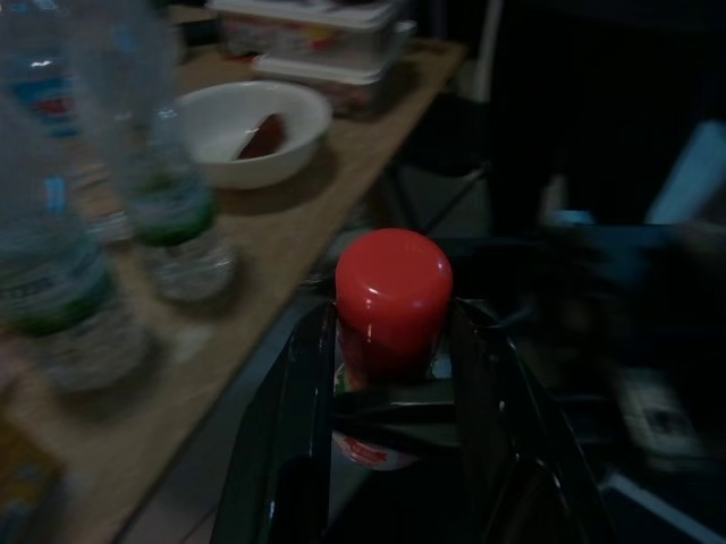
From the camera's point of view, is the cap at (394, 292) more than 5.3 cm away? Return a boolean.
True
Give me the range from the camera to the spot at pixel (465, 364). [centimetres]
Depth: 9.0 cm.
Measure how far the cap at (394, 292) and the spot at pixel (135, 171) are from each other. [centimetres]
About 20.4 cm.
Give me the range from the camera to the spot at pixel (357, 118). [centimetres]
Somewhere near 52.6 cm.
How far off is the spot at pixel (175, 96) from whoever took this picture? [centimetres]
Somewhere near 24.6 cm.
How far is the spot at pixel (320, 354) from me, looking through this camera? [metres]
It's roughly 0.082 m from the lens.
